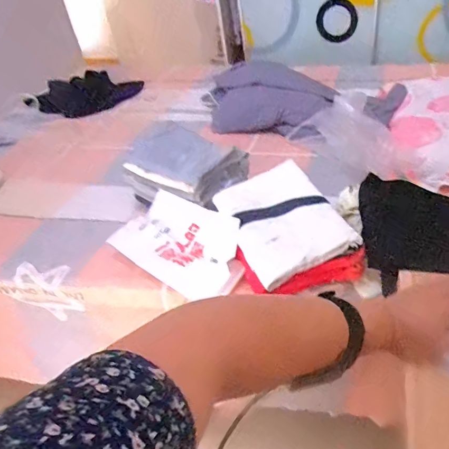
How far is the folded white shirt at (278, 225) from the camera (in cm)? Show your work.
Edges: (238, 251), (330, 203)
Actual span ~ 22.2 cm
Span in the image = sqrt((330 - 238)**2 + (251 - 203)**2) = 104 px
Focal length ~ 410 px
Depth = focal length * actual span / span in the image = 410 * 22.2 / 104 = 87.5 cm
